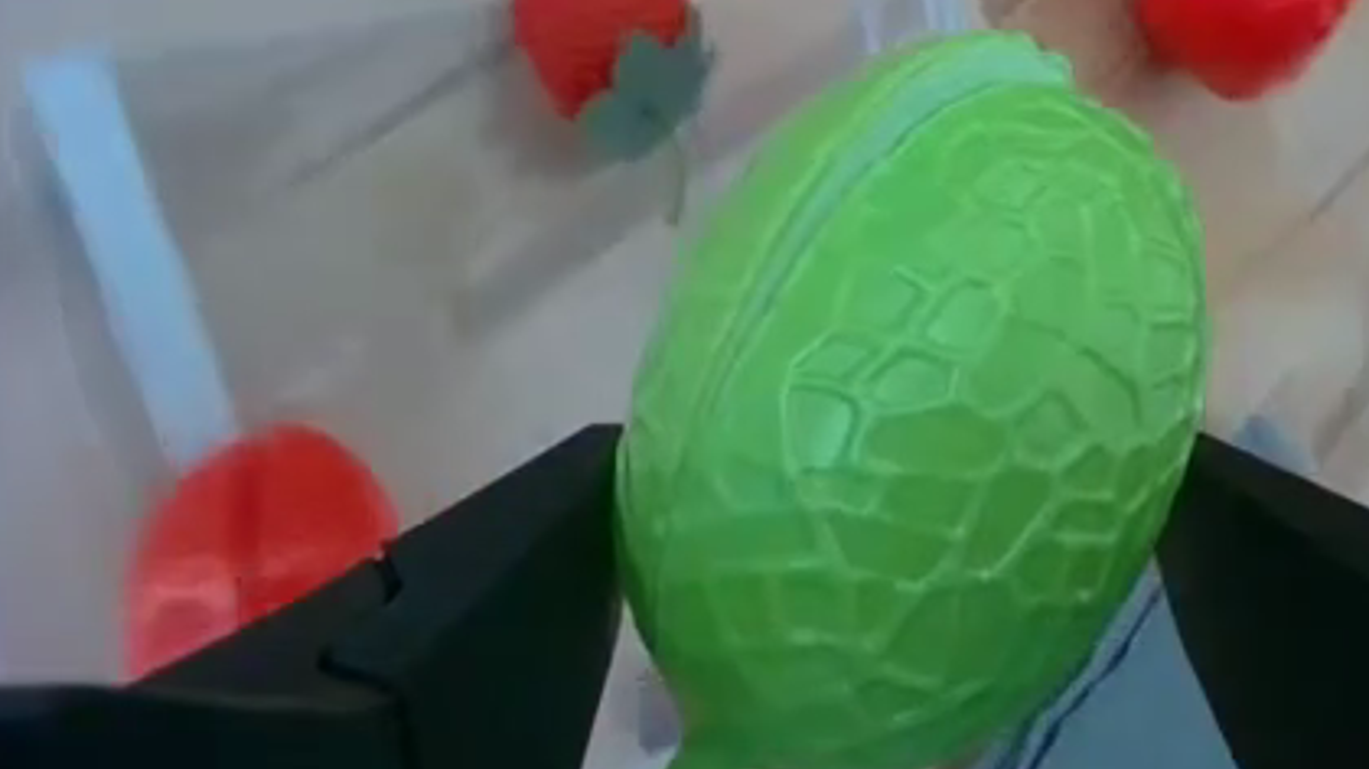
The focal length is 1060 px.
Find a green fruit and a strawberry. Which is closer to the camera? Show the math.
Green fruit: at (914, 418), depth ~ 7.8 cm
Strawberry: at (581, 11), depth ~ 20.8 cm
Depths: 7.8 < 20.8
Answer: green fruit
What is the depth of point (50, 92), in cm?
17.3
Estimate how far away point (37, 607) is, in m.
0.179
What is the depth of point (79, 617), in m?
0.182
